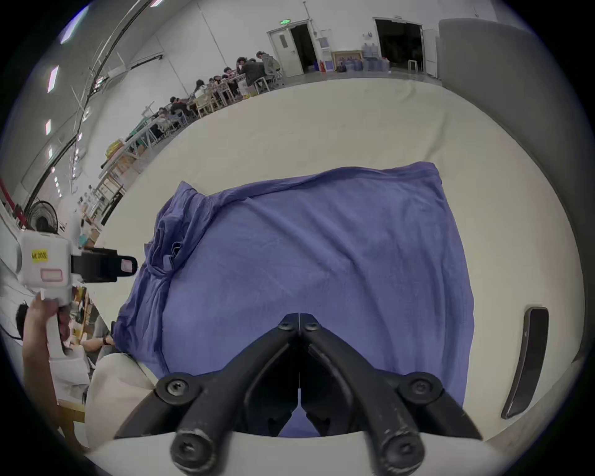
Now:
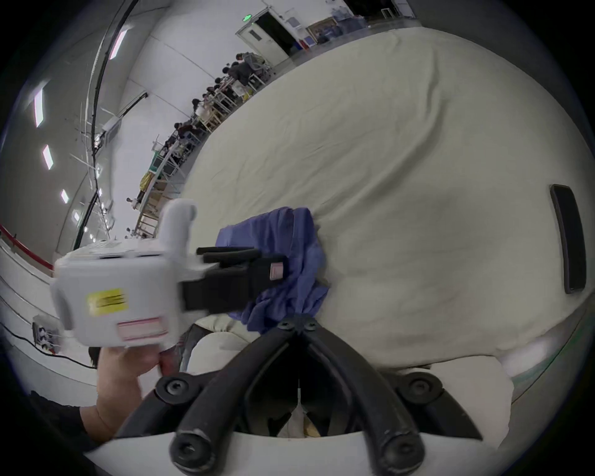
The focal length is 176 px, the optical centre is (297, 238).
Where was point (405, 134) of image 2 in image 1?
[383, 200]
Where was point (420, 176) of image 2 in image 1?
[381, 266]
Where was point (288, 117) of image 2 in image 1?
[263, 132]
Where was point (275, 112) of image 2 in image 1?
[255, 122]
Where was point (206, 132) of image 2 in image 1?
[196, 117]
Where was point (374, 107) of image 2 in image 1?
[358, 152]
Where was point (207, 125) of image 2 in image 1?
[201, 110]
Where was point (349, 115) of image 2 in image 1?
[325, 152]
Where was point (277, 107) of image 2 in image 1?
[259, 118]
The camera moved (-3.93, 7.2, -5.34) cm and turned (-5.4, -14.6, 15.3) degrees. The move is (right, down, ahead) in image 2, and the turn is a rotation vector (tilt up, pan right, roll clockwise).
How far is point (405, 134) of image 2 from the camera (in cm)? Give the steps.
Match in image 1: (383, 200)
Lens distortion: too large to triangulate
Depth by eye ≈ 22.8 cm
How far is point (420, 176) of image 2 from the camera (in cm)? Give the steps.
Match in image 1: (381, 266)
Lens distortion: too large to triangulate
Depth by eye ≈ 19.7 cm
